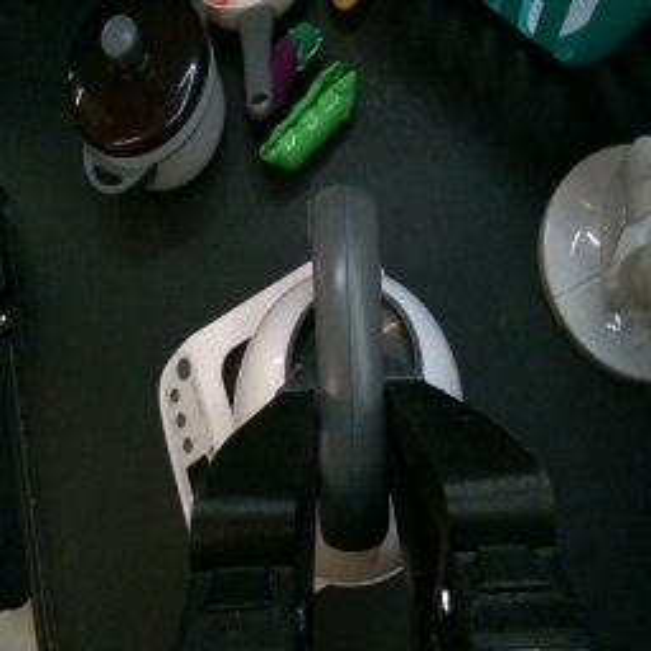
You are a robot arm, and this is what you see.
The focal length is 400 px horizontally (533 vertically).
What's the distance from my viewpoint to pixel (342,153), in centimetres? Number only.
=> 30.0
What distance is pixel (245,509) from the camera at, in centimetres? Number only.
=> 7.1
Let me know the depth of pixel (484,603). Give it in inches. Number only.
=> 2.6
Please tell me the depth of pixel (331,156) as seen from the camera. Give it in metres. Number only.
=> 0.300
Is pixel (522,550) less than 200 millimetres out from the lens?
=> yes
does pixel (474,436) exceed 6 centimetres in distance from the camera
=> yes
